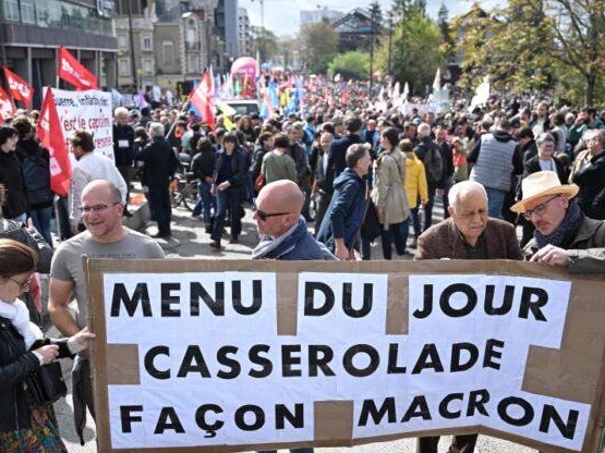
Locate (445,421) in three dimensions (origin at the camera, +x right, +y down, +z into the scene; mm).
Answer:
(714, 979, 3177)

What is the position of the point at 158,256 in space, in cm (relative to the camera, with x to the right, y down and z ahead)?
(-81, 17, 360)

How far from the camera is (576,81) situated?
2435 centimetres

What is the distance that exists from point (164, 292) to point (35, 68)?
43883 mm

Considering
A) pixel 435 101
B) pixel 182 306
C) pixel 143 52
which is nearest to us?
pixel 182 306

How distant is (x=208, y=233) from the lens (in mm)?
10782

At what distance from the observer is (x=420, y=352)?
3074 millimetres

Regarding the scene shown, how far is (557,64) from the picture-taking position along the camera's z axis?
2190 centimetres

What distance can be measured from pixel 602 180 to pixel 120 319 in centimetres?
617

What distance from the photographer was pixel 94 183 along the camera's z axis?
11.4 feet

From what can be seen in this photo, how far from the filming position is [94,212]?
11.2 feet

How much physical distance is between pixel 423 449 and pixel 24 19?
129 feet

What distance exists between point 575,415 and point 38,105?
131 ft

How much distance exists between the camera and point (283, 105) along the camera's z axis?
2727 cm

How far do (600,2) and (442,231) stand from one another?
18347mm

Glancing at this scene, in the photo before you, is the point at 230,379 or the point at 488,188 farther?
the point at 488,188

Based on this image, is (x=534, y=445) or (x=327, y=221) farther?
(x=327, y=221)

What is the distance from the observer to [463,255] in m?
3.87

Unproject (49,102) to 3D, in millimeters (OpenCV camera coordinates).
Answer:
(-2964, -1450, 7467)

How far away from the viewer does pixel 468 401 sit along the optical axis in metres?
3.17

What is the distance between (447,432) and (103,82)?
2372 inches

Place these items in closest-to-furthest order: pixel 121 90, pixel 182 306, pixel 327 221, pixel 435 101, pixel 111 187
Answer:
1. pixel 182 306
2. pixel 111 187
3. pixel 327 221
4. pixel 435 101
5. pixel 121 90

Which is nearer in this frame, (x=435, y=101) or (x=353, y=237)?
(x=353, y=237)
